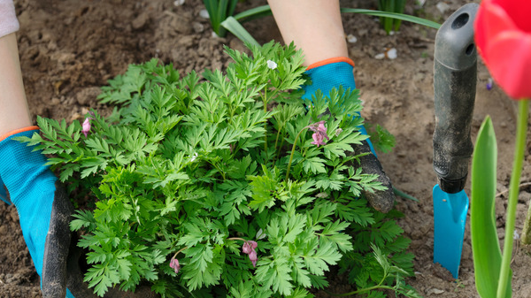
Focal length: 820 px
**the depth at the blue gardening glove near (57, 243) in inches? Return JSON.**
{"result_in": 30.2}

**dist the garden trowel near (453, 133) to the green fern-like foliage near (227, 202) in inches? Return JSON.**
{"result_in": 8.4}

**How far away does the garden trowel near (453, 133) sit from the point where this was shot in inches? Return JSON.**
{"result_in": 28.5}

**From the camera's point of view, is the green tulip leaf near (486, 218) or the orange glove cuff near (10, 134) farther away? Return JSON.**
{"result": "orange glove cuff"}

